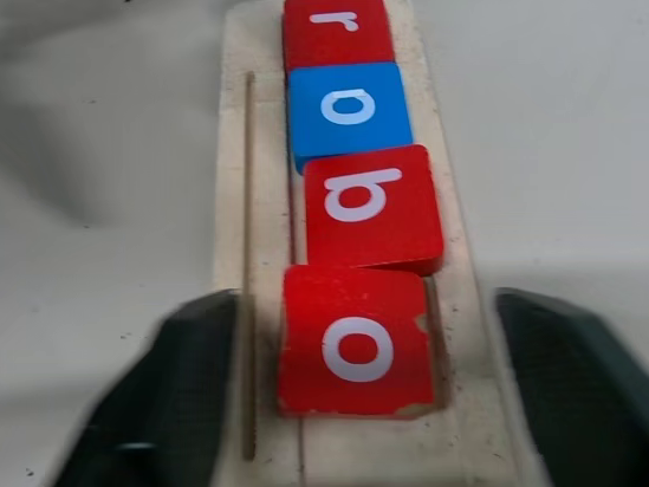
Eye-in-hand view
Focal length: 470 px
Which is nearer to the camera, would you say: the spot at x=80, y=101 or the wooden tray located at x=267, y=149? The wooden tray located at x=267, y=149.
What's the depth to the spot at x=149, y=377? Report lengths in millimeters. Approx. 67 millimeters.
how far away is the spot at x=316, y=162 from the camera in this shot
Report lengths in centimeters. Approx. 11.6 centimeters.
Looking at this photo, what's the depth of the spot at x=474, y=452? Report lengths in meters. Approx. 0.090 meters.
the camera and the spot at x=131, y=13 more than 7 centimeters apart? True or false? True.
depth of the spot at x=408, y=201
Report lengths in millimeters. Approx. 107 millimeters.
